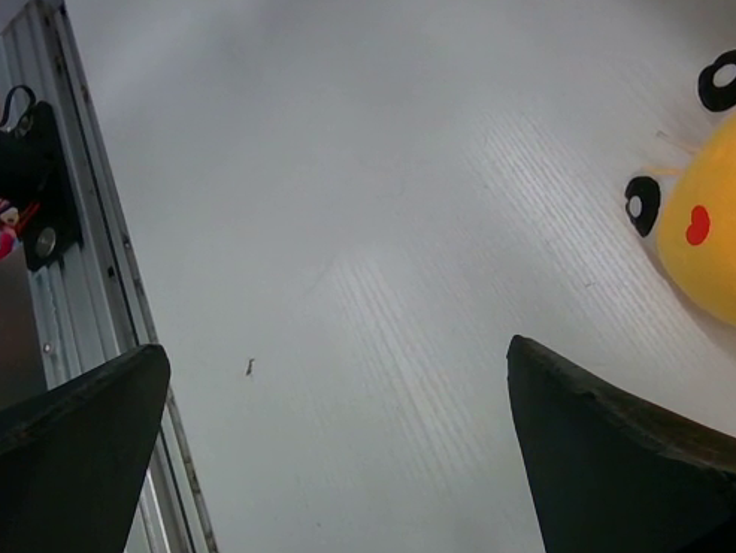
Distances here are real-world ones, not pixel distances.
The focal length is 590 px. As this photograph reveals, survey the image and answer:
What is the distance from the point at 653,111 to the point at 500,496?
0.22m

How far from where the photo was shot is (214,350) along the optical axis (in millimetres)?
430

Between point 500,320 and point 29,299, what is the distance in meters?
0.47

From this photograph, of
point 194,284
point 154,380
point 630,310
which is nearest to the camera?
point 154,380

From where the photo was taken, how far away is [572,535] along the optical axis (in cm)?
10.6

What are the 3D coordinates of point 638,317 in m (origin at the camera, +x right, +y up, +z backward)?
(0.135, -0.021, -0.296)

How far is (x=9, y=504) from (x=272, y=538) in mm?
314

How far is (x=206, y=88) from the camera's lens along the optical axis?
1.681ft

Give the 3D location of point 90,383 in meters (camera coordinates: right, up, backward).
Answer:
(-0.052, -0.020, -0.110)

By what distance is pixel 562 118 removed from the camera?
13.53 inches

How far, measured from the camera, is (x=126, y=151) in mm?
547

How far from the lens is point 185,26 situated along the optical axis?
55.3 centimetres

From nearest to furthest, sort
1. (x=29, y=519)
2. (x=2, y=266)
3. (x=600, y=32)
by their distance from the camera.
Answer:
(x=29, y=519), (x=600, y=32), (x=2, y=266)

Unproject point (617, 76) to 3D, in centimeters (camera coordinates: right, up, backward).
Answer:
(14.1, 11.3, -33.4)

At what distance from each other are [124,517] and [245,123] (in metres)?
0.40

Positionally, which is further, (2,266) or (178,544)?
(2,266)

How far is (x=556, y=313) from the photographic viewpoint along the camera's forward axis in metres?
0.32

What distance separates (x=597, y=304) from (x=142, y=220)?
37.9 centimetres

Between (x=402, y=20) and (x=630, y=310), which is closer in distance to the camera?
(x=630, y=310)

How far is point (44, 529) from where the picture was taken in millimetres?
89

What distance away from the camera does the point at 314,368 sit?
0.38 meters

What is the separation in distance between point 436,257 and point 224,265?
0.567 feet

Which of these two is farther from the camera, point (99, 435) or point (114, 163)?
point (114, 163)
